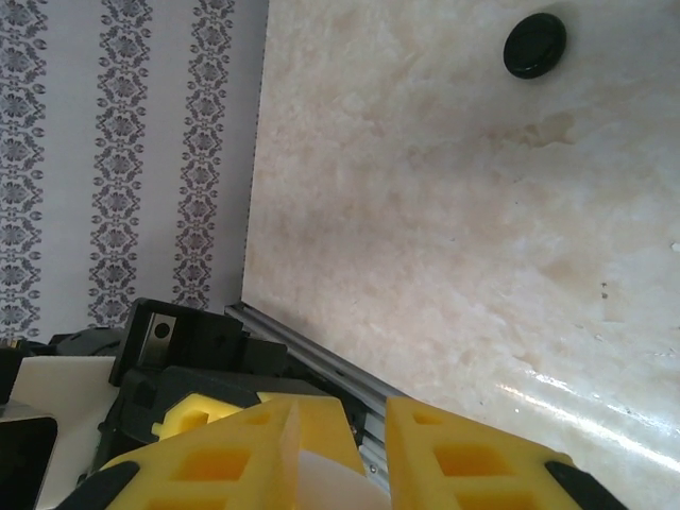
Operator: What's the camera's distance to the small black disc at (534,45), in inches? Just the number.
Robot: 13.0
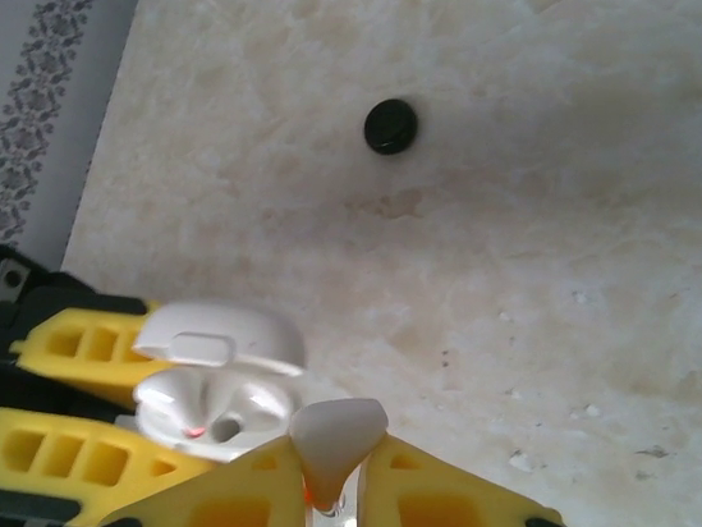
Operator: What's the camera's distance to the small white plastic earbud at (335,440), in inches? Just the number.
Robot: 3.0
